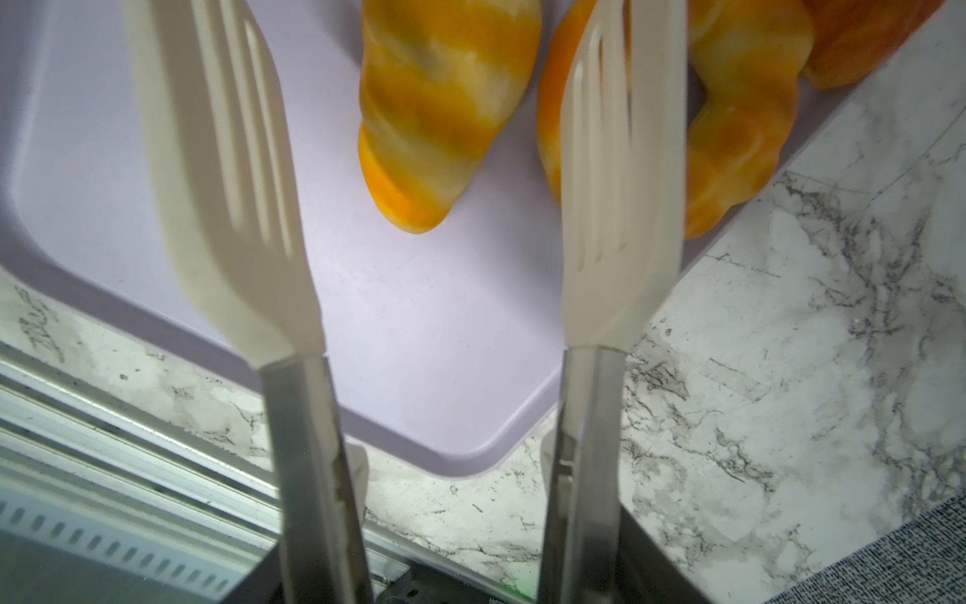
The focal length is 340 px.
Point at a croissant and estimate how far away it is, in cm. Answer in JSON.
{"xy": [451, 53], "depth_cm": 10.2}
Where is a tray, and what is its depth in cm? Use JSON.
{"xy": [440, 305], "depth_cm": 17.5}
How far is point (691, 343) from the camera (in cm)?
20.4
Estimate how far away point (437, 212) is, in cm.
13.1
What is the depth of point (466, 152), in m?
0.122
